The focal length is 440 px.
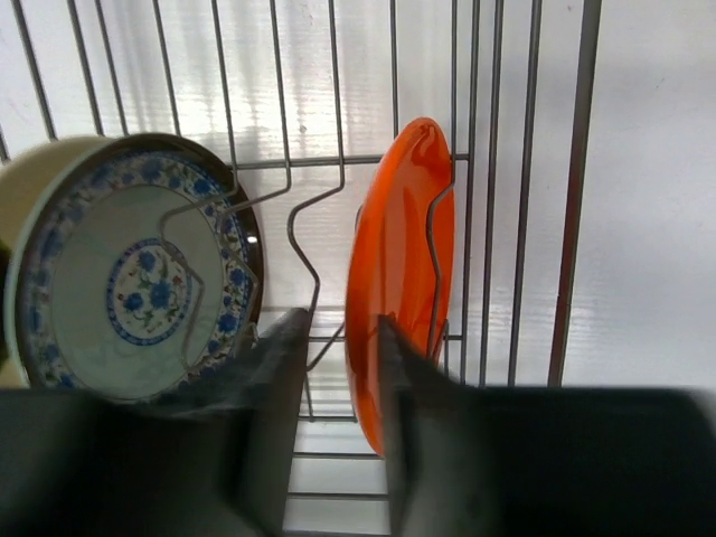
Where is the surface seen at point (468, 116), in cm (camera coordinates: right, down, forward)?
(6.2, -8.7, 24.5)

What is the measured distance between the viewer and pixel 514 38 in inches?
9.08

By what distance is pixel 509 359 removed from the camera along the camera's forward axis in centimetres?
28.8

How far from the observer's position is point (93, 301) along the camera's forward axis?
17.1cm

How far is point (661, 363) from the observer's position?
288 millimetres

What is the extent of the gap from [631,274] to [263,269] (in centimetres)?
22.8

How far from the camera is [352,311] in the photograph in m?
0.133

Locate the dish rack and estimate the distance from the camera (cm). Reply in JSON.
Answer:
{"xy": [576, 168], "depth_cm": 25.1}

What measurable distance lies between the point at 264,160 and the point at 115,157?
0.099 m

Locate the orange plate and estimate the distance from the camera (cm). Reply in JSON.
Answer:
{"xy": [403, 224], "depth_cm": 18.5}

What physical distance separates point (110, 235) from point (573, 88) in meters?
0.241

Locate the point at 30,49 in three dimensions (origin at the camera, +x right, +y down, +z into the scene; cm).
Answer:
(-18.8, -12.8, 25.0)

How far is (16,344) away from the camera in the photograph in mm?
144

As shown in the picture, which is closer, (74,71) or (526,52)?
(526,52)

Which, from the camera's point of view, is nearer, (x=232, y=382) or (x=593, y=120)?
(x=232, y=382)

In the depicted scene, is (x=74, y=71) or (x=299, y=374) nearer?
(x=299, y=374)

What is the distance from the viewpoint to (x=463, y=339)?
286 millimetres

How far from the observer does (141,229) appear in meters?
0.190

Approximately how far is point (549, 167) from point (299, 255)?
0.158 meters
